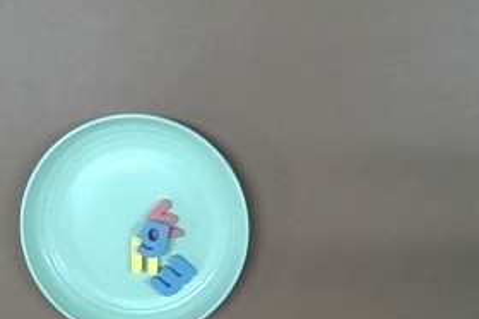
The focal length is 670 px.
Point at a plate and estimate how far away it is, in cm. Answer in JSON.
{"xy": [96, 187], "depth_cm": 59.4}
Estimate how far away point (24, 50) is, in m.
0.584
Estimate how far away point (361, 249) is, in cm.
59.3
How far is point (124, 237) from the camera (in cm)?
59.9
